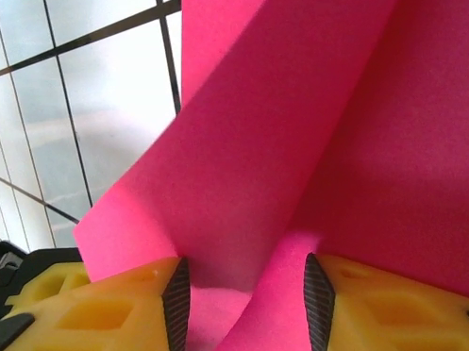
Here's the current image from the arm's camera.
Report the depth value at the paper at pixel (410, 142).
(A) 13.1 centimetres
(B) 3.7 centimetres
(C) 6.9 centimetres
(D) 1.9 centimetres
-> (C)
In the gripper frame, what is the left/right and up/down move toward the paper at pixel (410, 142)?
(A) right: 3.0 centimetres / up: 4.0 centimetres
(B) left: 3.0 centimetres / down: 4.0 centimetres
(C) left: 3.0 centimetres / up: 4.0 centimetres
(D) right: 3.0 centimetres / down: 4.0 centimetres
-> (A)
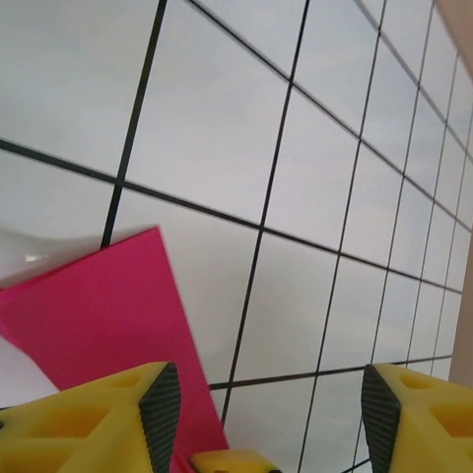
Report the depth value at the sheet at pixel (90, 305).
(A) 28.5 centimetres
(B) 17.1 centimetres
-> (B)
